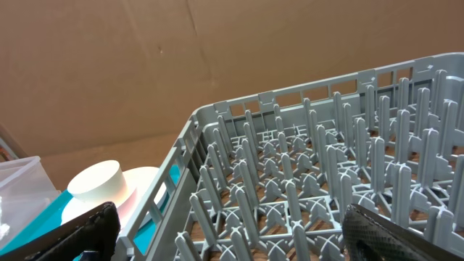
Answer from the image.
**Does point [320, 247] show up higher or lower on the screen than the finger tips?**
lower

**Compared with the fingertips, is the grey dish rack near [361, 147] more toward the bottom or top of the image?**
top

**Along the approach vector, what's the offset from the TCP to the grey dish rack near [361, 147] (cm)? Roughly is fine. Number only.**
22

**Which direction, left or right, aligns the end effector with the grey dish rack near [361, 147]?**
right

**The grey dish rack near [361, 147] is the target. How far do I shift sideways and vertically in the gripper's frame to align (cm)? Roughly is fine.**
right: 19 and down: 9

